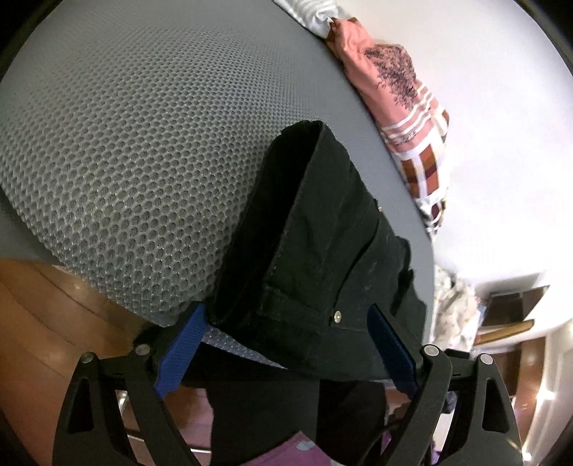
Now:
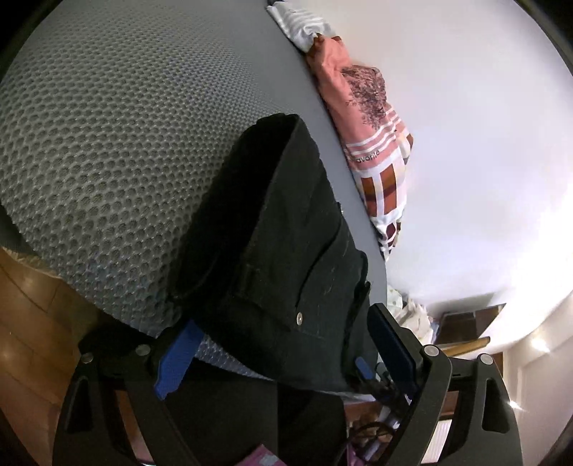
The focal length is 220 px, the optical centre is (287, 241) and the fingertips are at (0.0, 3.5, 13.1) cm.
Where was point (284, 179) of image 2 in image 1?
[307, 199]
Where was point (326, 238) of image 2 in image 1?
[363, 240]
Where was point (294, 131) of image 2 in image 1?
[318, 142]
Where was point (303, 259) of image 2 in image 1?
[339, 264]
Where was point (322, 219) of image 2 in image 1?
[357, 225]
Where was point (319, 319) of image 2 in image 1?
[359, 314]
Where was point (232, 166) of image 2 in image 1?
[263, 185]
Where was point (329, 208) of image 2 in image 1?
[364, 211]
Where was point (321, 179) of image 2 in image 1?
[354, 184]
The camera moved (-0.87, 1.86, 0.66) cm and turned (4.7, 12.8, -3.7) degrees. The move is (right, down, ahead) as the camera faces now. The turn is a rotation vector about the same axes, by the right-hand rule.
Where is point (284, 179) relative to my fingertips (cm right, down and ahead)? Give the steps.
In image 1: (307, 199)
Lens distortion: small
Without the rotation = (307, 199) rotated by (-4.7, -12.8, 3.7) degrees = (260, 217)
Disparity in y = 217 - 179 = 38 px
Pixels from centre = 217 - 241 = -24 px
Depth = (focal length * move down - pixels from centre * move ahead) / disparity = (220 * 1.86 - (-24) * 0.66) / 38 = (409.2 - (-15.84)) / 38 = 425.04 / 38 = 11.2 cm
Right of the camera ~ -0.1 cm
Down from the camera ~ -3.3 cm
From the fingertips = (right, down, depth) - fingertips = (-0.1, -3.3, 11.2) - (0.0, 3.5, 13.1) = (-0.1, -6.8, -1.9) cm
Is that point where the fingertips would close? no
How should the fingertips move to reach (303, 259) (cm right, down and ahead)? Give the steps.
In image 1: (339, 264)
Lens distortion: small
Without the rotation = (339, 264) rotated by (-4.7, -12.8, 3.7) degrees = (287, 283)
Disparity in y = 283 - 259 = 24 px
Pixels from centre = 283 - 241 = 42 px
Depth = (focal length * move down - pixels from centre * move ahead) / disparity = (220 * 1.86 - 42 * 0.66) / 24 = (409.2 - 27.72) / 24 = 381.48 / 24 = 15.9 cm
Right of the camera = (x - centre x) * depth / focal length = (303 - 287) * 15.9 / 220 = 1.2 cm
Down from the camera = (y - centre y) * depth / focal length = (259 - 241) * 15.9 / 220 = 1.3 cm
From the fingertips = (right, down, depth) - fingertips = (1.2, 1.3, 15.9) - (0.0, 3.5, 13.1) = (1.2, -2.2, 2.8) cm
Is that point where the fingertips would close? no
